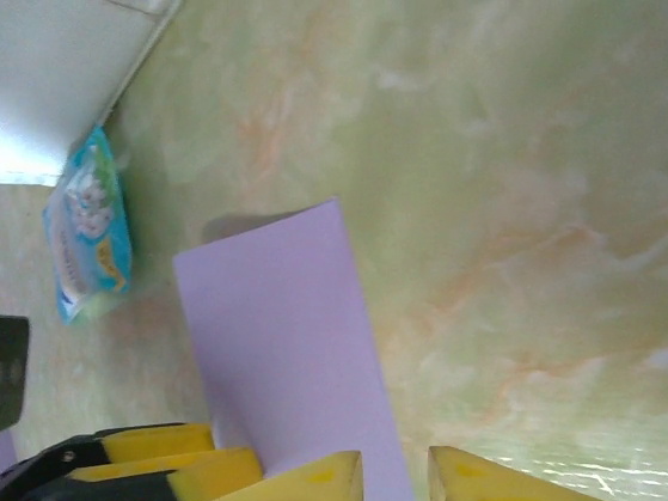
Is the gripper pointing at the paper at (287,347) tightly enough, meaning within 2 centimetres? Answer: No
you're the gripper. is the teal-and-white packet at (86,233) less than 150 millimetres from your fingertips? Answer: No
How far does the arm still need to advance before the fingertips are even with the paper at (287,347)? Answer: 93 millimetres
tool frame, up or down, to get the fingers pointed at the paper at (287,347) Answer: Down
